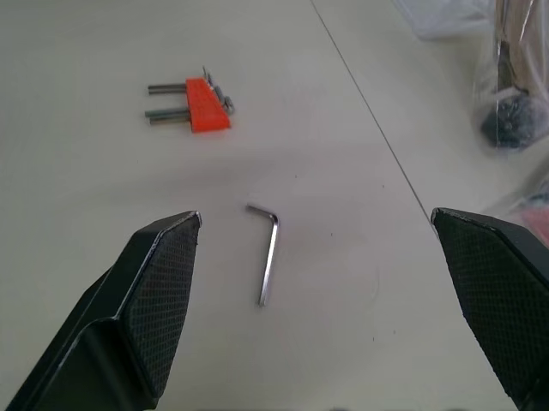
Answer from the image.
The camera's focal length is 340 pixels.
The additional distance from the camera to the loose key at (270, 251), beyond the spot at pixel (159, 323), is 0.180 m.
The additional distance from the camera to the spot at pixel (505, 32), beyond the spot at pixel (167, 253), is 0.310 m.
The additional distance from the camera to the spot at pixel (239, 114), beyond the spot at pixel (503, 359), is 0.229 m.
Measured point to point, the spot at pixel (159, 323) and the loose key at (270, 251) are 0.182 m apart.
